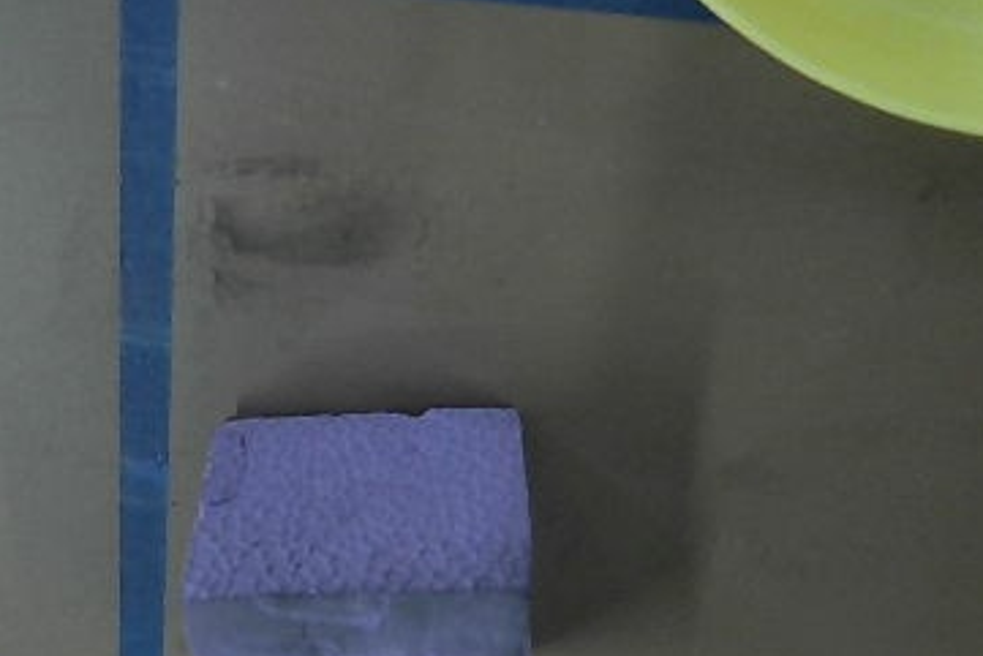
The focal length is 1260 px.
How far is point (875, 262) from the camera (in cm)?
22.2
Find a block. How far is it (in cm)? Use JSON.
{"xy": [358, 572], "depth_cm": 20.0}
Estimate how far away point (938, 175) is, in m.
0.214
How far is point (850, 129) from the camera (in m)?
0.211
